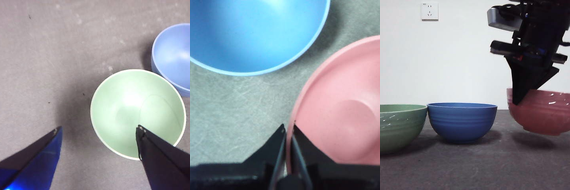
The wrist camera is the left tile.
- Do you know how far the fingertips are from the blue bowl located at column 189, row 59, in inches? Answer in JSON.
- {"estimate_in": 13.7}
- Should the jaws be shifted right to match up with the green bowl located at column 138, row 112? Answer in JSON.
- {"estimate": true}
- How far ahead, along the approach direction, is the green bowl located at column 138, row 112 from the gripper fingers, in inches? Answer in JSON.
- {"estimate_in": 8.5}
